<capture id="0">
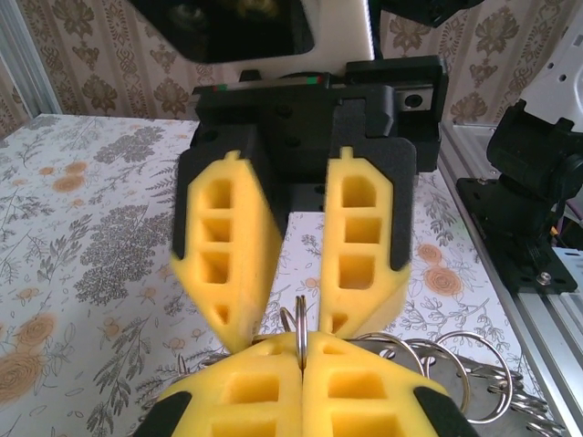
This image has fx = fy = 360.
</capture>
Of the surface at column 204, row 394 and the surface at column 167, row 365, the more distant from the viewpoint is the surface at column 167, row 365.
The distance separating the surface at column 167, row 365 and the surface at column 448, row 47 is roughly 630 mm.
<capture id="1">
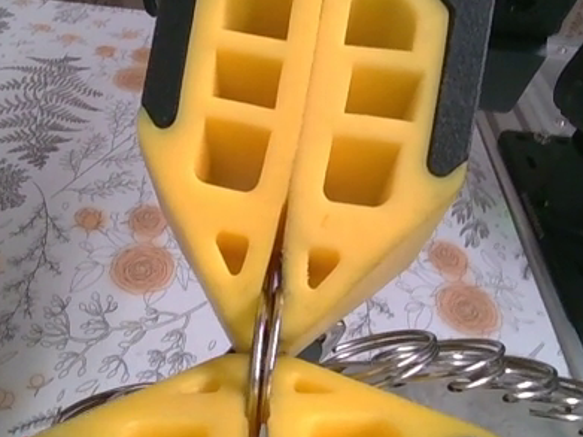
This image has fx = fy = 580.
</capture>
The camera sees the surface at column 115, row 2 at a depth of 647 mm.
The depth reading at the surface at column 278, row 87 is 87 mm.
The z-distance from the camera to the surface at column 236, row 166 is 96 mm.
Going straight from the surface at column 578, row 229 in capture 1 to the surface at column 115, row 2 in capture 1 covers 531 mm.
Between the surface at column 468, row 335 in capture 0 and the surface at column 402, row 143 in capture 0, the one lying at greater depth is the surface at column 468, row 335 in capture 0.
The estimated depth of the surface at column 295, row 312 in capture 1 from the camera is 86 mm.
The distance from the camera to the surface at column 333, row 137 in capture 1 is 87 mm.
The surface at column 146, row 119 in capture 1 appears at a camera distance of 87 mm.
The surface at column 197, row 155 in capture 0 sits 122 mm from the camera.
